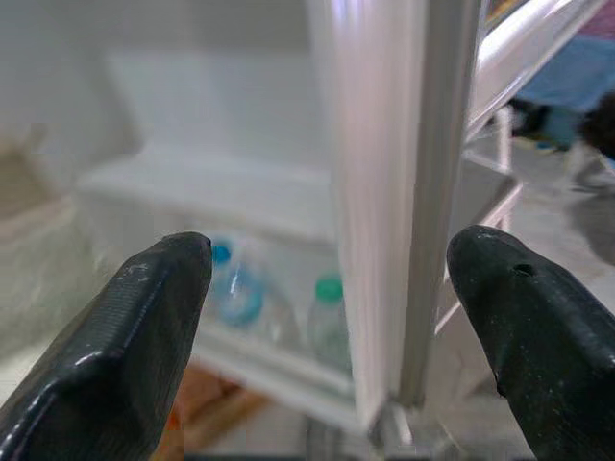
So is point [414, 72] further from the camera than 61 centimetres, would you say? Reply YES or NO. NO
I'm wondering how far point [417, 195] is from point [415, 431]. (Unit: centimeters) 66.2
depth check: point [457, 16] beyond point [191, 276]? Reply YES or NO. YES
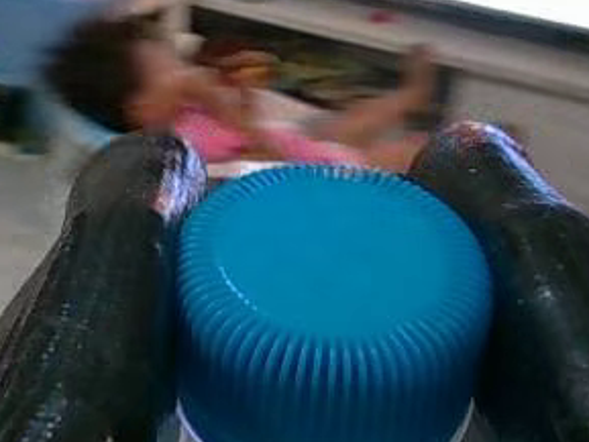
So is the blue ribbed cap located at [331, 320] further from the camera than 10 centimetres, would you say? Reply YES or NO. NO
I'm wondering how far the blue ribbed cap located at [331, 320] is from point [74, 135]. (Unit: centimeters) 114.8
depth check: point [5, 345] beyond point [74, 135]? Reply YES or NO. NO
